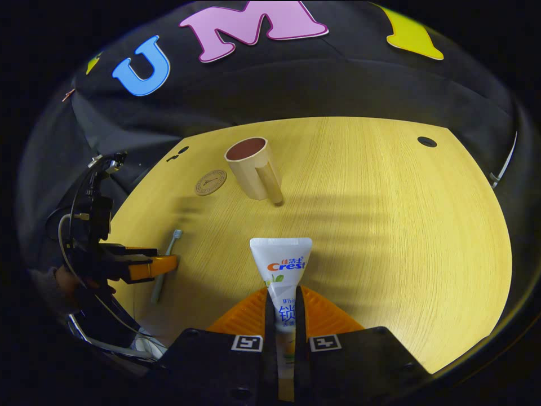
foreground pick, the desktop at (400, 225) vs the white toothpaste tube at (280, 265): The white toothpaste tube
foreground pick, the coaster at (211, 182) vs the cup at (252, 166): The cup
foreground pick, pixel (190, 111) vs the toothbrush at (158, 288): The toothbrush at (158, 288)
foreground pick, pixel (308, 119) vs pixel (165, 299): Pixel (165, 299)
foreground pick, pixel (245, 177) vs pixel (372, 216): Pixel (372, 216)
